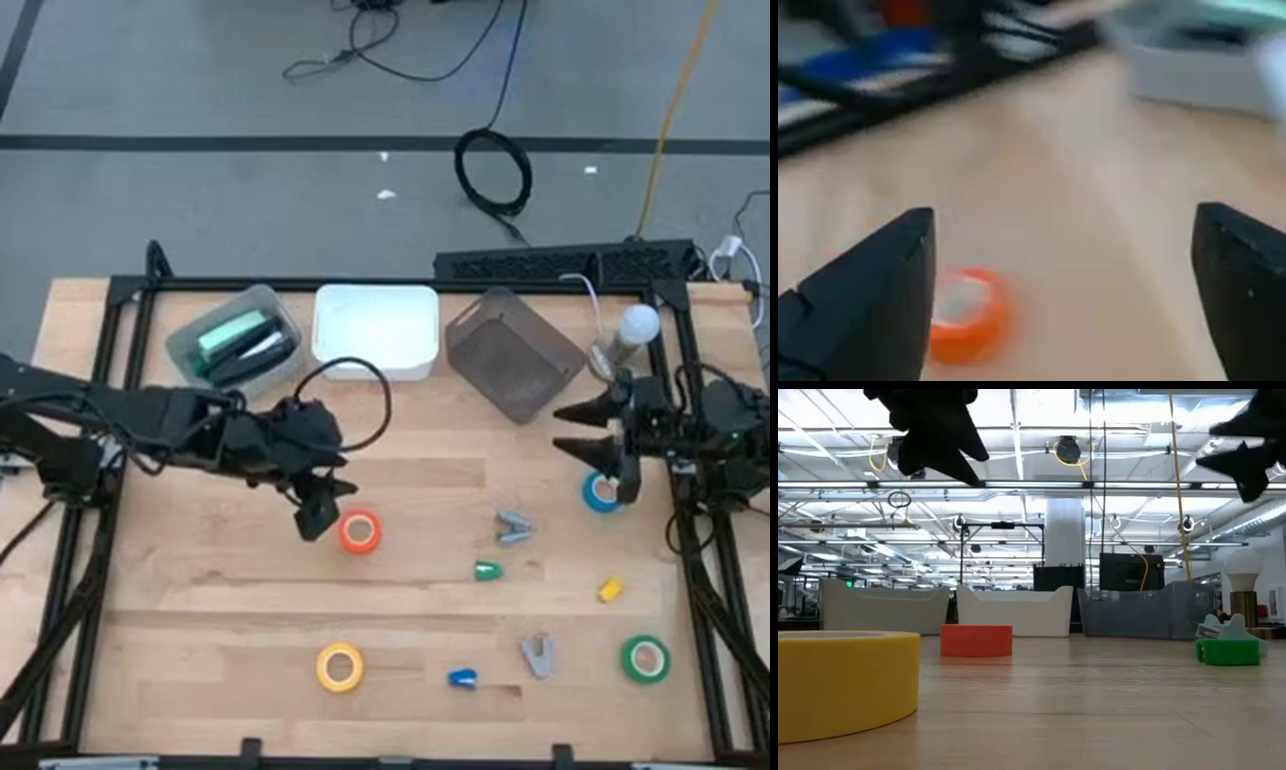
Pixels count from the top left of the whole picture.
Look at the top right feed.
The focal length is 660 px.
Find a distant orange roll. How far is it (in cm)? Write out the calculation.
Pixel: (968, 318)
Edges: (970, 270), (970, 361)
Apparent size = 361 − 270 = 91 px
Physical size ≈ 5.9 cm
Distance from the camera = focal length × physical size ÷ apparent size = 660 × 5.9 ÷ 91 = 42.8 cm
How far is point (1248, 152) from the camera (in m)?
0.495
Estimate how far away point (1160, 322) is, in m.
0.380
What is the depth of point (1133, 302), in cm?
40.1
